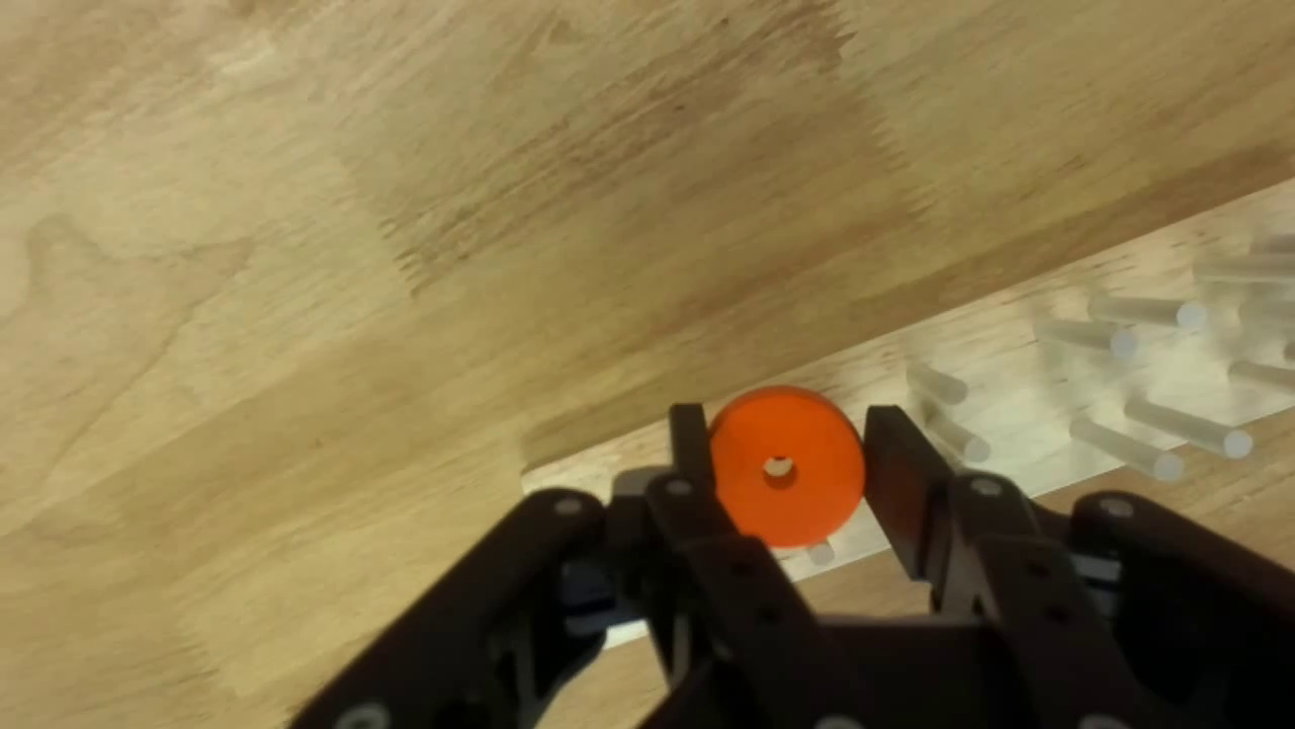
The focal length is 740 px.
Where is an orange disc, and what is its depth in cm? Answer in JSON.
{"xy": [784, 438], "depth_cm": 16.5}
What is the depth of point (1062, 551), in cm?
10.1
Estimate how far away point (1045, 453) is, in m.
0.202
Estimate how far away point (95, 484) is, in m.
0.218
